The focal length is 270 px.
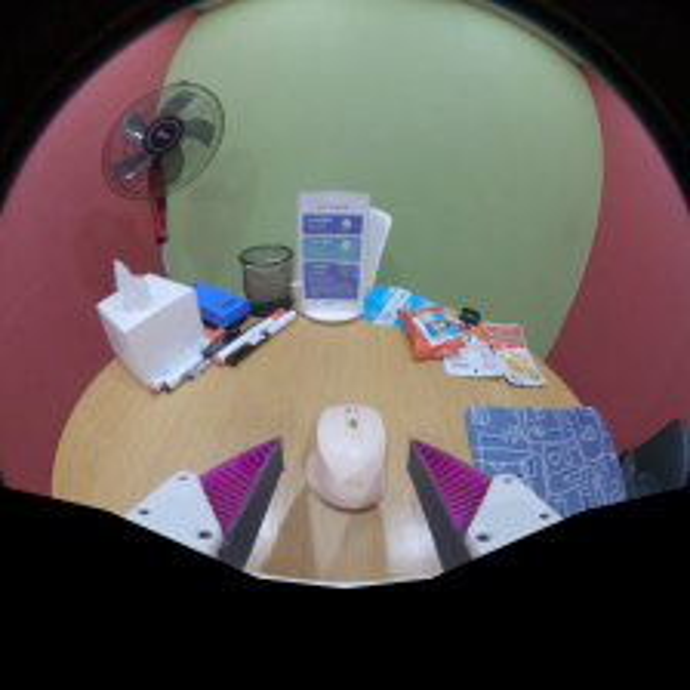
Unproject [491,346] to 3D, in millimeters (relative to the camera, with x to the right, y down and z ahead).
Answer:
(248, 4, 411)

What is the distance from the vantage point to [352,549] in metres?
0.174

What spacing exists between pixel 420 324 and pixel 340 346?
4.90 inches

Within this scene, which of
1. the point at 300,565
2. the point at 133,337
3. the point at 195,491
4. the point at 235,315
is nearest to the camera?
the point at 195,491

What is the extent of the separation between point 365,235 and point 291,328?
180mm

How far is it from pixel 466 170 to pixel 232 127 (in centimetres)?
103.0

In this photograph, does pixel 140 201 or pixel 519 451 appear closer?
pixel 519 451

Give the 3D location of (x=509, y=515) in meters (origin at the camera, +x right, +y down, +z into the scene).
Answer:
(0.056, 0.059, 0.064)

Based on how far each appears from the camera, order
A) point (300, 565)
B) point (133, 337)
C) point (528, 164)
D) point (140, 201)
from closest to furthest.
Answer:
point (300, 565) → point (133, 337) → point (528, 164) → point (140, 201)

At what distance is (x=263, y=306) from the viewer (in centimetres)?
41.7

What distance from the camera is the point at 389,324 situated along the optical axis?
0.441 metres

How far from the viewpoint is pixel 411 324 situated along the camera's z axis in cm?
40.2

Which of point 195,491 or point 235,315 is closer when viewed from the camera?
point 195,491

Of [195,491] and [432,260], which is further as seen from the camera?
[432,260]

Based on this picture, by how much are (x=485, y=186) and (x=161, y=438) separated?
130.3 cm

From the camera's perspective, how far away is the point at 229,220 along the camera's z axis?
1090 mm

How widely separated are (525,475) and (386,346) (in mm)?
265

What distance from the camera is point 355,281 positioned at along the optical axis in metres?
0.406

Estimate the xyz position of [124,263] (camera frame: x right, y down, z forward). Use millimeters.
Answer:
(-1092, -399, 938)

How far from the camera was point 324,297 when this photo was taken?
0.421 metres

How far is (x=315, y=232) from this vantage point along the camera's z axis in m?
0.363

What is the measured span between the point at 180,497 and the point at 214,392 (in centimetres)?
24.3

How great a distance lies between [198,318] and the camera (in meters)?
0.328
